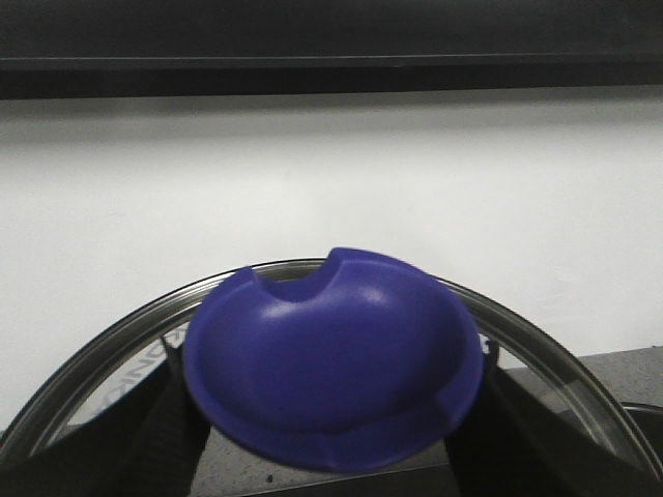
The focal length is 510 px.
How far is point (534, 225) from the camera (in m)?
0.467
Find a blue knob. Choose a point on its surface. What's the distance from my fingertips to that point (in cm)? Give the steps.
Where the fingertips would meet: pixel (330, 373), depth ~ 11.6 cm
Blue knob: pixel (342, 368), depth ~ 10.5 cm
Ahead = object depth - fingertip depth = 10.5 - 11.6 = -1.1 cm
Right of the fingertips ~ 0.3 cm
Down from the fingertips ~ -0.4 cm
Distance = sqrt(ahead**2 + right**2 + down**2) = sqrt((-1.1)**2 + 0.3**2 + (-0.4)**2) = 1.2 cm
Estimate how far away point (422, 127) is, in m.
0.402
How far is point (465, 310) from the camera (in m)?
0.109
